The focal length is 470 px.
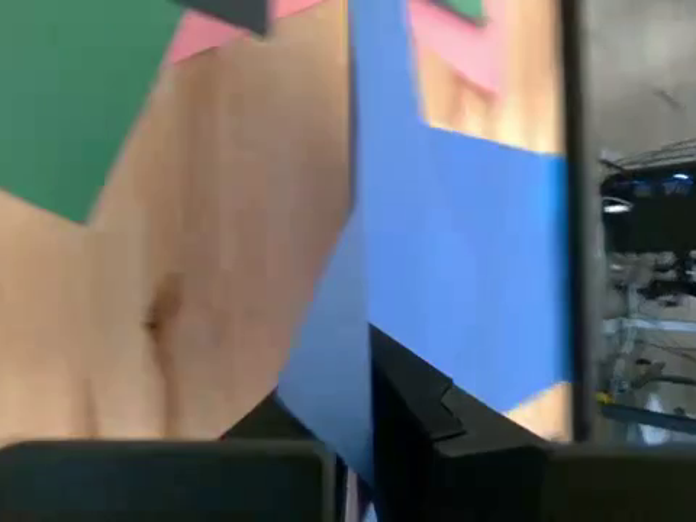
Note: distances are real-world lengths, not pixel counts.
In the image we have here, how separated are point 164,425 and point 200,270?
0.226ft

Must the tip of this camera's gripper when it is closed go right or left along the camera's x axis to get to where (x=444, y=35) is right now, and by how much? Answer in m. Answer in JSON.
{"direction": "right", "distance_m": 0.068}

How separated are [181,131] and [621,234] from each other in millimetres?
2928

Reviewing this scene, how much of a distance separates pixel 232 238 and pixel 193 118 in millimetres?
58

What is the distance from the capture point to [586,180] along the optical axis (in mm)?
515

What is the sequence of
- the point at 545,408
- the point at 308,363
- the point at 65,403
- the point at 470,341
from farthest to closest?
1. the point at 545,408
2. the point at 470,341
3. the point at 65,403
4. the point at 308,363

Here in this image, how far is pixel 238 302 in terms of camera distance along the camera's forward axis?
0.223 m

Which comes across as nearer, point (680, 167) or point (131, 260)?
point (131, 260)

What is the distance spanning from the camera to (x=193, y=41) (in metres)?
0.209

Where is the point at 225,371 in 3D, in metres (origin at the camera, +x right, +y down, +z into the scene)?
(-0.058, 0.052, 0.218)

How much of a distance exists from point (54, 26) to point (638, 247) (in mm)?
2979

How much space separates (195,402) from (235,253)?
71 mm

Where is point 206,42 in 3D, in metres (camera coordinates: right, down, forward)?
(-0.066, -0.101, 0.213)

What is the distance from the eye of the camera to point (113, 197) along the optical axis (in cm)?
18.3

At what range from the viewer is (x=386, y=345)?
8.7cm

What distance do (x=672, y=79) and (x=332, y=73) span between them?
4.218 metres

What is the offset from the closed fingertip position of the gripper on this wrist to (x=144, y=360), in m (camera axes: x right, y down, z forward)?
(-0.088, 0.023, 0.080)

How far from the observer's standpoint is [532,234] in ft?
1.479

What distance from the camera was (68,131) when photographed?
17.1cm

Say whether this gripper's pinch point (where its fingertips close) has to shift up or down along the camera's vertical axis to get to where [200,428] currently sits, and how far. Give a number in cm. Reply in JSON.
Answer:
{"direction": "down", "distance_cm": 5.7}

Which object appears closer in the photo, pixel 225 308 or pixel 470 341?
pixel 225 308

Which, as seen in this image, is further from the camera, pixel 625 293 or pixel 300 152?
pixel 625 293

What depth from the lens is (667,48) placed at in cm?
351.3

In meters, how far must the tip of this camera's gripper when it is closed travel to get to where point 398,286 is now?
0.202

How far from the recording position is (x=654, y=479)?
0.036 meters

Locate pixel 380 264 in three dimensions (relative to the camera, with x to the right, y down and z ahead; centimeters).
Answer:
(2.0, 0.2, 29.7)

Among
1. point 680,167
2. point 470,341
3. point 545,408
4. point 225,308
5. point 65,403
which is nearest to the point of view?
point 65,403
